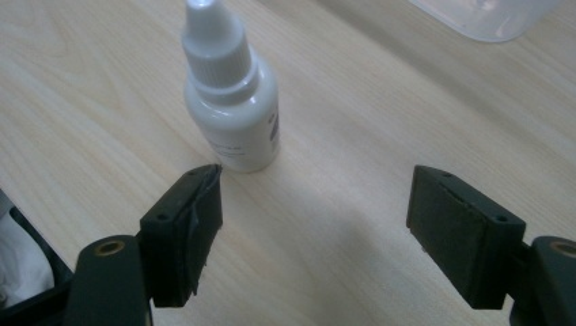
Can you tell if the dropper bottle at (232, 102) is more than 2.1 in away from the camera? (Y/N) Y.
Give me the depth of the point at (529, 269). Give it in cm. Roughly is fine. 6 cm.
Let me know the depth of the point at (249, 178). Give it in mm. 138 mm.
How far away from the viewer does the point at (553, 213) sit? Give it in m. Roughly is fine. 0.13 m.
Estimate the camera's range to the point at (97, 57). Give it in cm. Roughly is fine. 16 cm.
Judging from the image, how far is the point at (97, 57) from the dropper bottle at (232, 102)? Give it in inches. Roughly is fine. 5 in.
